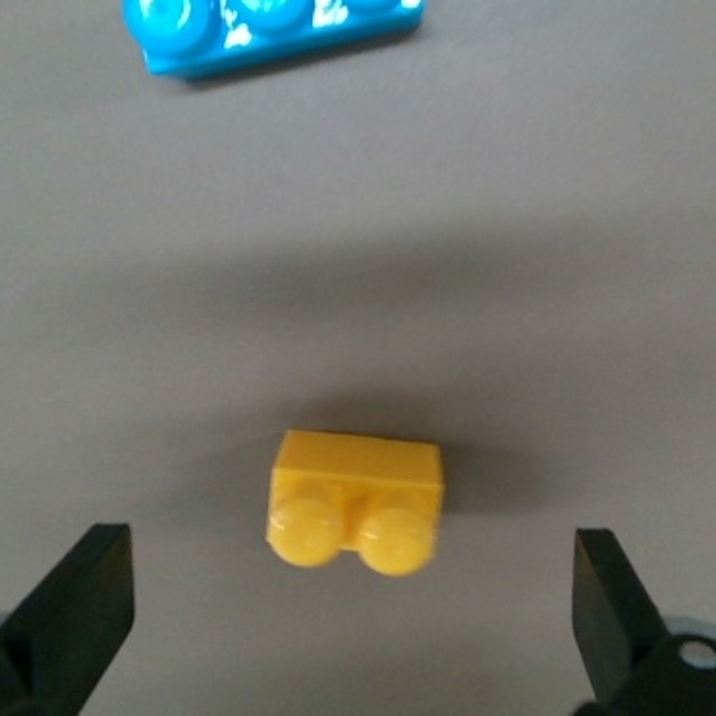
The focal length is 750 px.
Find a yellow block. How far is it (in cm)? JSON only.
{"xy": [354, 498], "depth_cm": 27.4}
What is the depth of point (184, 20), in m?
0.230
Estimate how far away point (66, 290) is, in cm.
29.3
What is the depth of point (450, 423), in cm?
30.8
